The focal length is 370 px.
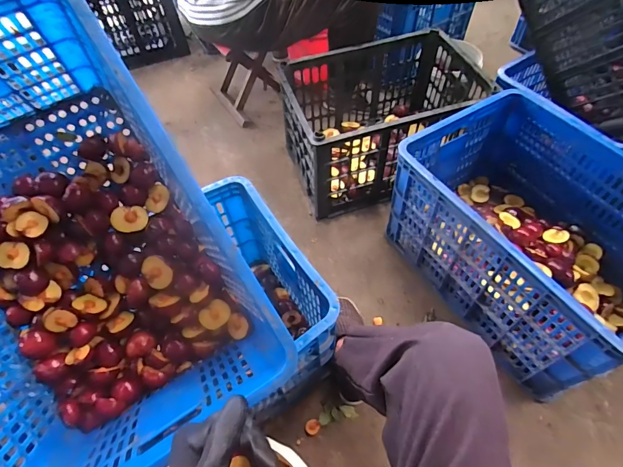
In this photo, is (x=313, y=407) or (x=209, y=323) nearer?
(x=209, y=323)

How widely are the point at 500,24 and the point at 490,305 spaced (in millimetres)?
1465

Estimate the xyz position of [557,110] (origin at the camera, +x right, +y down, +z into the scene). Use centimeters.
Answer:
(56.6, -28.2, 86.1)

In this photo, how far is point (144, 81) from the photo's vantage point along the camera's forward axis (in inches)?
58.32

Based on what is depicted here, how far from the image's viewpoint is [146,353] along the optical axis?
0.642 m

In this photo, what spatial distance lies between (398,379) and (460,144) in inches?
26.72

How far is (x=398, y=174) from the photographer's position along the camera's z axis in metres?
0.842

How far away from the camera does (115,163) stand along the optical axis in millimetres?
669

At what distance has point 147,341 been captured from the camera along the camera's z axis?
25.63 inches

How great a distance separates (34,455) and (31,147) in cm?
48.0

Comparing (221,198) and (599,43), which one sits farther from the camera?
(599,43)

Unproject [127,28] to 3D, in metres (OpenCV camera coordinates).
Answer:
(-0.768, -0.856, 1.562)

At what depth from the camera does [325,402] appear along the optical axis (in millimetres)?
794

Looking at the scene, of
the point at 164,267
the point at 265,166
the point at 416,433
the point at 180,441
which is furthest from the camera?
the point at 265,166

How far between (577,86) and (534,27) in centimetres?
18.8

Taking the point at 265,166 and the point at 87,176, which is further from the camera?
the point at 265,166

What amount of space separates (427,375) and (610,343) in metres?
0.340

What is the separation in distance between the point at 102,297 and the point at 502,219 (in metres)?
0.862

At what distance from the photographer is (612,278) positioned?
893 millimetres

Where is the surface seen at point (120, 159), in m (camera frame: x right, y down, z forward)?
(-0.341, -0.131, 0.667)

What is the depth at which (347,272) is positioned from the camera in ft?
3.404

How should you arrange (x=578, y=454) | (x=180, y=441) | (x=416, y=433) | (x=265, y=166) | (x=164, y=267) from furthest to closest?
(x=265, y=166), (x=578, y=454), (x=164, y=267), (x=416, y=433), (x=180, y=441)

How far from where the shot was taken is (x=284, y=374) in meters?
0.477
